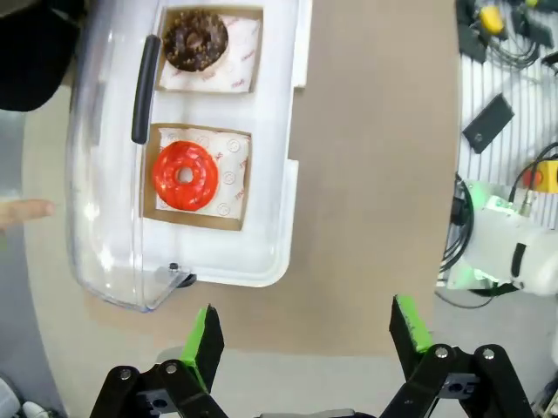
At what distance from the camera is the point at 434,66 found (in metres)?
0.404

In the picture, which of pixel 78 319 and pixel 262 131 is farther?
pixel 78 319

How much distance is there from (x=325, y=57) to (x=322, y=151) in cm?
13.6

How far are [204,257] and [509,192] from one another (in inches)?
24.61

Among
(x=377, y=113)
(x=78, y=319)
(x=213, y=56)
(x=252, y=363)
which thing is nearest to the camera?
(x=213, y=56)

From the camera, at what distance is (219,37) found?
0.367 metres

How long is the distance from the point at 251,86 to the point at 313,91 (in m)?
0.085

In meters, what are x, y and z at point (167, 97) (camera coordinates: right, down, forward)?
(-0.155, -0.162, 0.407)

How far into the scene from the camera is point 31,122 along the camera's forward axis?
91.3 centimetres

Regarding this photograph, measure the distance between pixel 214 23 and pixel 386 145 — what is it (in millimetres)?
291

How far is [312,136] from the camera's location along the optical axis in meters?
0.420

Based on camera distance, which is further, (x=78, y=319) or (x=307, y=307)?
(x=78, y=319)

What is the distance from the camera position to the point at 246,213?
0.423 meters

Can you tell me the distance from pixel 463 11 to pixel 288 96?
1.629 ft

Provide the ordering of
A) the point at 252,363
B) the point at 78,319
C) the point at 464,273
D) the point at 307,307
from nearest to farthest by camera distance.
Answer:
1. the point at 307,307
2. the point at 464,273
3. the point at 252,363
4. the point at 78,319

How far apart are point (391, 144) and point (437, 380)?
1.285 feet

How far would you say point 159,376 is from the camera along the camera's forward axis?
0.296 ft

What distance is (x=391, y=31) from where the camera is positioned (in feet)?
1.304

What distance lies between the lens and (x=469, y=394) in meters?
0.085

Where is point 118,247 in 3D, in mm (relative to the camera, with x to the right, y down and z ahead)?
(-153, 33, 275)

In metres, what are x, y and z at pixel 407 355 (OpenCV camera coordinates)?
(0.050, 0.056, 0.108)

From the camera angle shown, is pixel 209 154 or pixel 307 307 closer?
pixel 209 154

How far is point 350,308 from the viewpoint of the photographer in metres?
0.459
